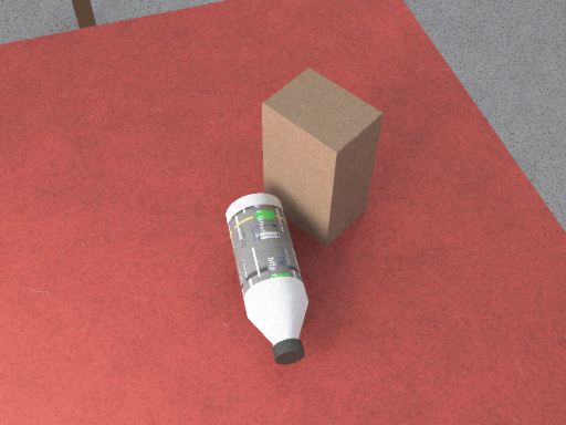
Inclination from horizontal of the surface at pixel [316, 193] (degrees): 90°
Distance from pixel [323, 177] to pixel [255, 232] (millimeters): 92 mm
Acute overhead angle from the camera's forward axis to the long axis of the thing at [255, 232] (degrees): 13°
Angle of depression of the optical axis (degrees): 54°
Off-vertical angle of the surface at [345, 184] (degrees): 0°
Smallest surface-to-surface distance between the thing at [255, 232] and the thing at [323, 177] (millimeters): 9 mm
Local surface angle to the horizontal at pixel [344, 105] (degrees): 0°
